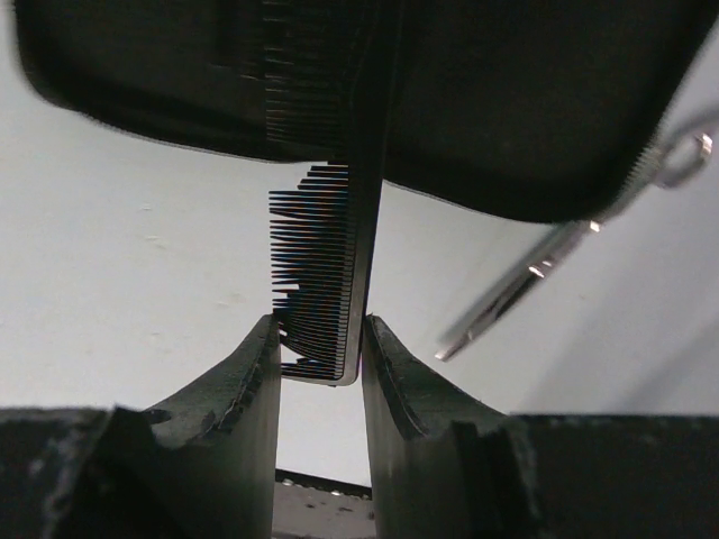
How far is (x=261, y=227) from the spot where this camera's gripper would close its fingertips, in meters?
0.07

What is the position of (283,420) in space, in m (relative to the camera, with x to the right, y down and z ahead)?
(-0.041, 0.081, 0.256)

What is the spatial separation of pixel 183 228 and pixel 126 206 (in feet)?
0.08

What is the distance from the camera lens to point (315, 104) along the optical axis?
0.11 m

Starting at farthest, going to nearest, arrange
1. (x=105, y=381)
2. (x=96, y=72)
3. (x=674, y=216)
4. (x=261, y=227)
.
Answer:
(x=674, y=216) → (x=105, y=381) → (x=261, y=227) → (x=96, y=72)

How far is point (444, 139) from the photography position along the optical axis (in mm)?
180

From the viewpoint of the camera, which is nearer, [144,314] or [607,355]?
[144,314]

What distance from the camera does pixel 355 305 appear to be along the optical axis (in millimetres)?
139

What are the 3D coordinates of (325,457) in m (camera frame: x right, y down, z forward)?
(-0.020, 0.108, 0.276)

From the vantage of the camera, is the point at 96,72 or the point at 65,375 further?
the point at 65,375

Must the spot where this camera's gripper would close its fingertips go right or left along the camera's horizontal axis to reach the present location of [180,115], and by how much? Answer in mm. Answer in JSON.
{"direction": "left", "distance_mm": 49}

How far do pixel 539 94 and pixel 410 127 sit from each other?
1.78 inches

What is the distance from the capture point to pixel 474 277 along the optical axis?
235 millimetres

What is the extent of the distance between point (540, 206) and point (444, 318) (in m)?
0.08

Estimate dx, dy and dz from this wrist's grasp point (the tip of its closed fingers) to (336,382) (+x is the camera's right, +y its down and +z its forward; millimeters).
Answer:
(4, 19, 8)

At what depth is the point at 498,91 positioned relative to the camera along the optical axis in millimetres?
173

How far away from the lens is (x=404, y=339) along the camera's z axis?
9.65 inches

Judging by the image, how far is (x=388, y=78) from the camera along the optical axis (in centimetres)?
10.2

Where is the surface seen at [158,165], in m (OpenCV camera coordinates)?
(-0.076, -0.039, 0.178)

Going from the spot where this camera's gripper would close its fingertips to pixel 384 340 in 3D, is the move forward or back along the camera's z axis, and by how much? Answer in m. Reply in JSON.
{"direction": "back", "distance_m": 0.029}

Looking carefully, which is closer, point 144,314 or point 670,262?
point 144,314

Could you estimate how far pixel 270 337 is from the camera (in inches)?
4.78

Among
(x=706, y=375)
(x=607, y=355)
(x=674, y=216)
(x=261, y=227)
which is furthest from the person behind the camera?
(x=706, y=375)

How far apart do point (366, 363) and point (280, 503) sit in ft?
0.67

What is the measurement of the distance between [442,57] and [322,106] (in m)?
0.08

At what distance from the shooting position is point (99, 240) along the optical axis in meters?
0.19

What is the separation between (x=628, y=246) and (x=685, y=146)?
1.97 inches
